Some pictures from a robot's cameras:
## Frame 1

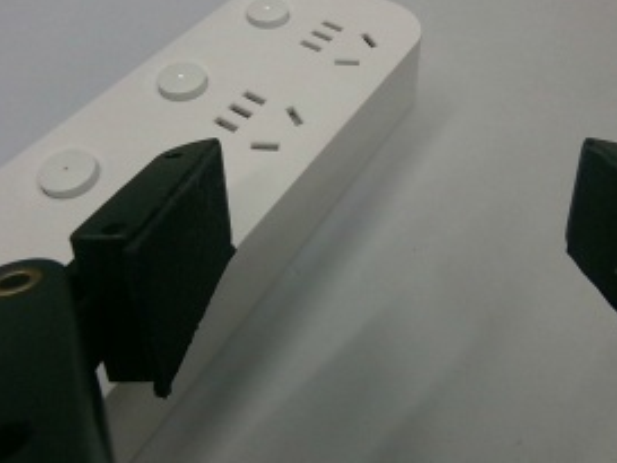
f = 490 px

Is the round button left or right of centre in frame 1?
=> left
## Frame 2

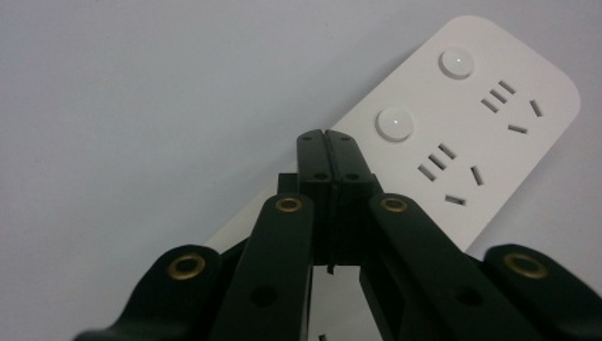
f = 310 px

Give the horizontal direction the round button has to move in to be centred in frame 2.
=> left
